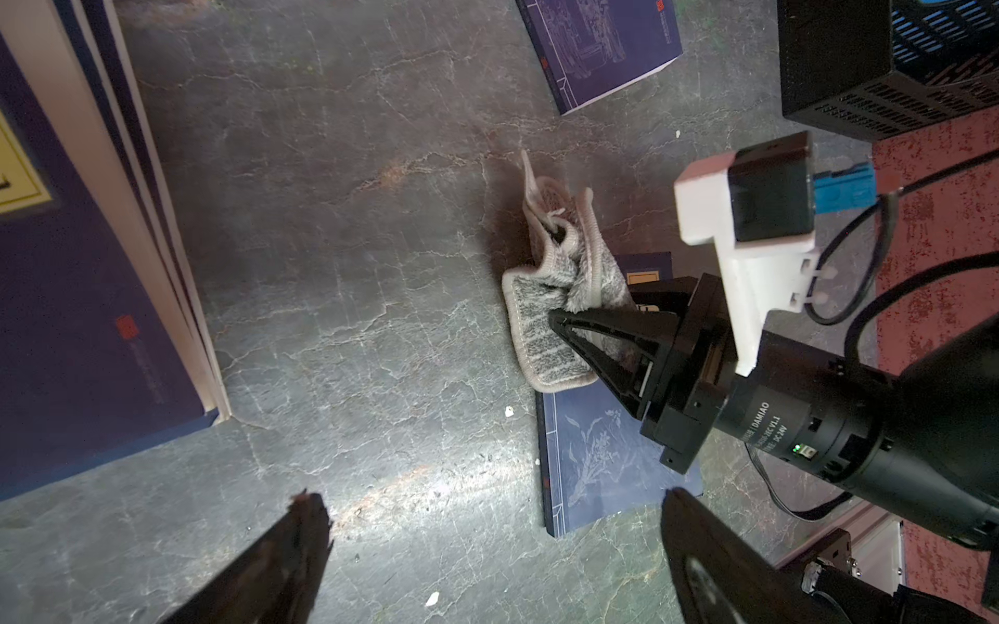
Would you disagree or agree with calling it a mistake to say the book near <605, 44> is right of the gripper from the camera's view?
=> Disagree
If a tag for the gripper must sit beside it facing the book near <605, 44>, should it go on the gripper's left or right side?
=> Right
